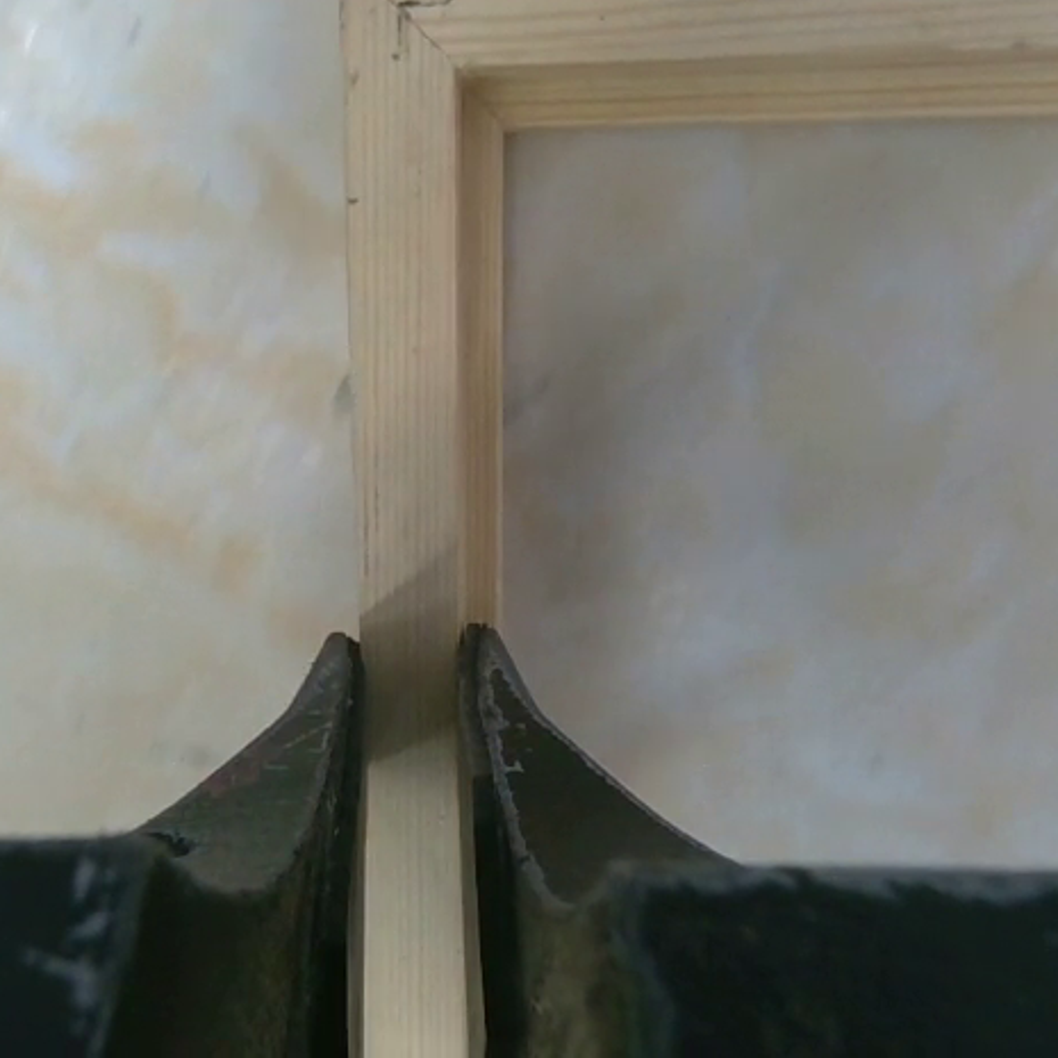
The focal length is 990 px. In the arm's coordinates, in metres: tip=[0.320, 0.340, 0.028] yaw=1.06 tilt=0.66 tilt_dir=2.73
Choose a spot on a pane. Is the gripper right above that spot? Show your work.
Pane: at (961, 585)
Spot straight below the gripper: (428, 631)
Offset right in the image ≈ 0.082 m
Offset up in the image ≈ 0.011 m
Image right, in the arm's axes = (cos(yaw), sin(yaw)) = (cos(1.06), sin(1.06)) = (0.489, 0.872)
Image up, in the arm's axes = (-sin(yaw), cos(yaw)) = (-0.872, 0.489)
Move = offset right * image right + offset up * image up = 0.082 * (0.489, 0.872) + 0.011 * (-0.872, 0.489) = (0.031, 0.077) m
Goal = tip + move = (0.320, 0.340) + (0.031, 0.077) = (0.351, 0.417) m
Length of the move = sqrt(0.031^2 + 0.077^2) = 0.083 m
Lined up (within 0.02 m)? 0.083 >= 0.02, so no
